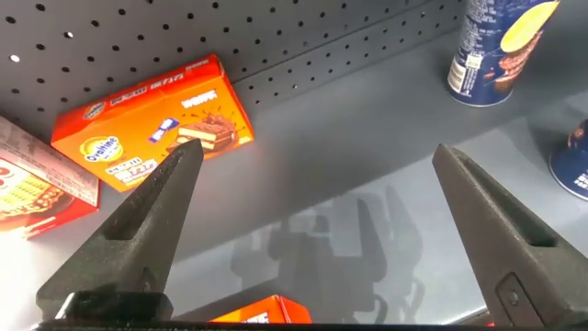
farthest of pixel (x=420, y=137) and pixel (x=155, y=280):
pixel (x=420, y=137)
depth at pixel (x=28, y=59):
0.270 meters
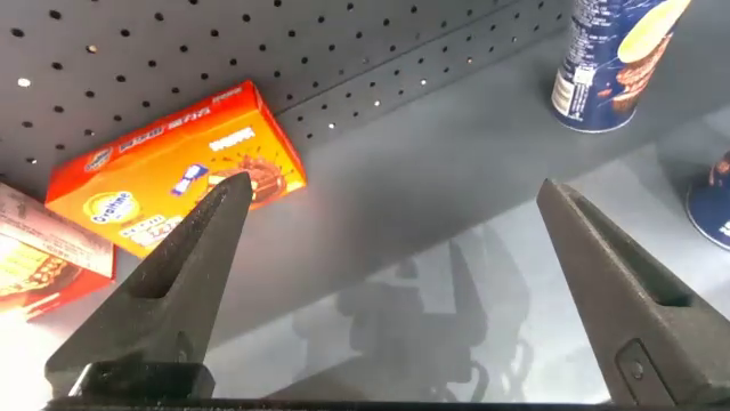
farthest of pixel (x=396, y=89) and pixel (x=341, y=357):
pixel (x=396, y=89)
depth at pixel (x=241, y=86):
0.296 meters
